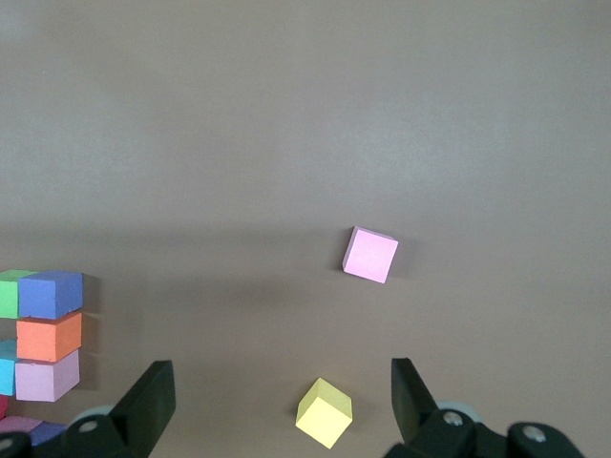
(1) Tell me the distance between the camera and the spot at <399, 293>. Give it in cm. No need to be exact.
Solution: 57 cm.
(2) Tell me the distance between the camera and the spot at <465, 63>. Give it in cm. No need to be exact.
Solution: 53 cm.
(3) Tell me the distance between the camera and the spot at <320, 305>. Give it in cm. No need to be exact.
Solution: 58 cm.
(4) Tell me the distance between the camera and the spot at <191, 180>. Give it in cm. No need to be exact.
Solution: 58 cm.
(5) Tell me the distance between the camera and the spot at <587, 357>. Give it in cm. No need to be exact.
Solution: 57 cm.
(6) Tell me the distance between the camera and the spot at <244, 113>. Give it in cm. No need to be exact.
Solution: 56 cm.
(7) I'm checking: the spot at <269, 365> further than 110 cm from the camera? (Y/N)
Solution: N.
